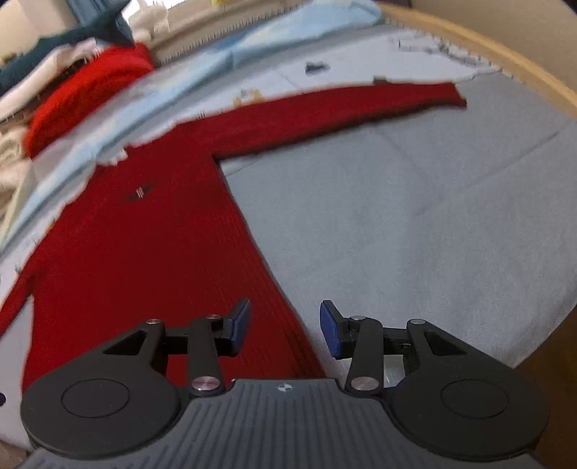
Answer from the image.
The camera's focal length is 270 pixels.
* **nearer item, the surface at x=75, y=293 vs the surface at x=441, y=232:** The surface at x=441, y=232
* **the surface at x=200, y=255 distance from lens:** 11.5 inches
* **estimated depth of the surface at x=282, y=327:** 8.7 inches
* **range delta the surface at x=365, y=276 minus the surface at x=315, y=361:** 1.4 inches
